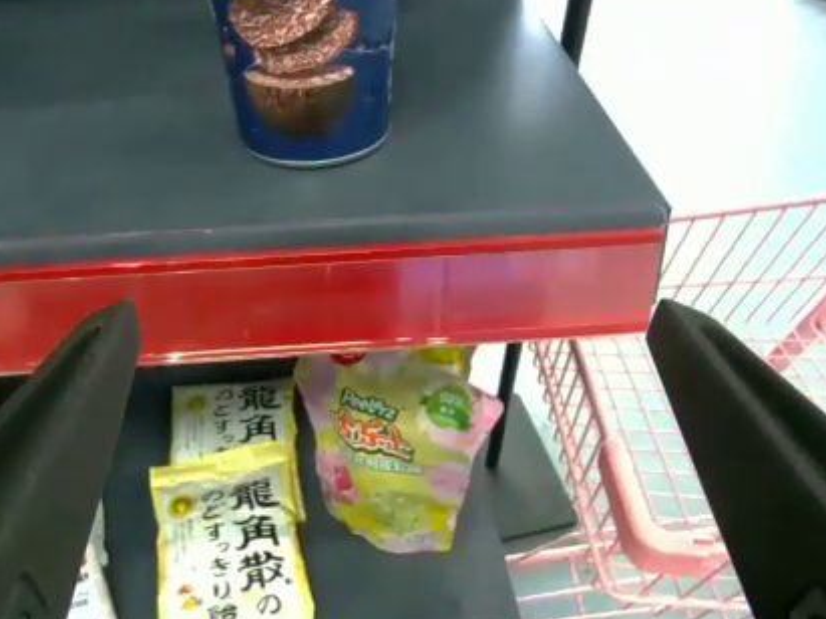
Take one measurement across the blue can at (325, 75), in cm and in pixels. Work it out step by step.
Physical size ≈ 6.3 cm
Edges: (230, 75), (390, 75)
Size in the image = 390 − 230 = 160 px
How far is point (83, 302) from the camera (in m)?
0.278
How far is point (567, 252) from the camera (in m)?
0.261
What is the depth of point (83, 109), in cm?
33.3
